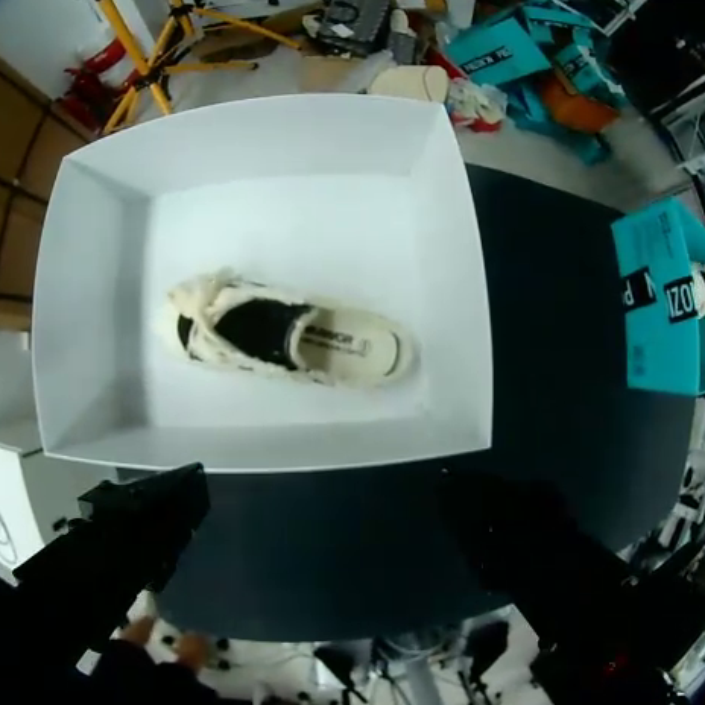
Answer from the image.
[INFO] required jaw opening for the shoe at (228, 322) (cm): 7.3
[INFO] Euclidean distance the shoe at (228, 322) to the white box at (316, 193) (cm): 18.8
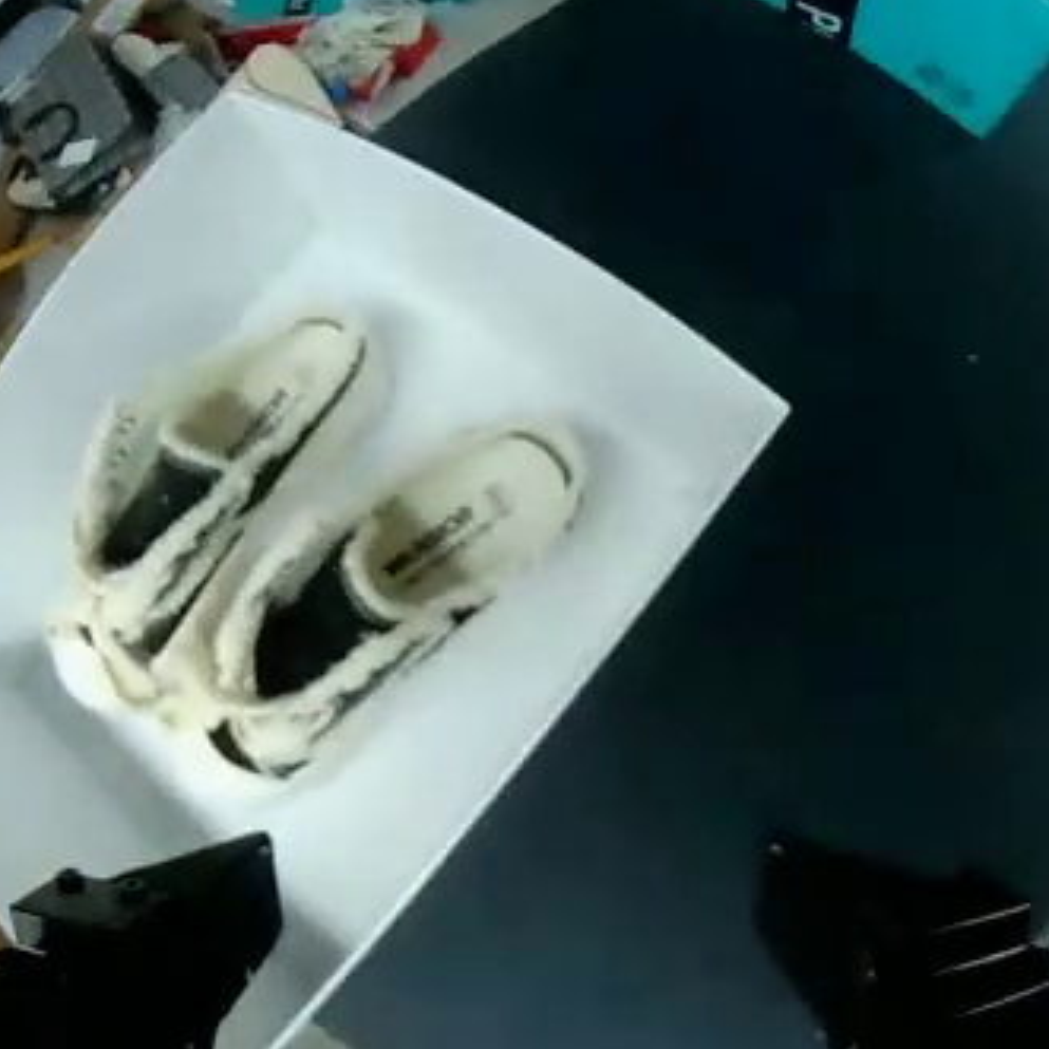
[INFO] Euclidean distance the shoe at (347, 603) to the white shoebox at (267, 217) (cm): 23.8
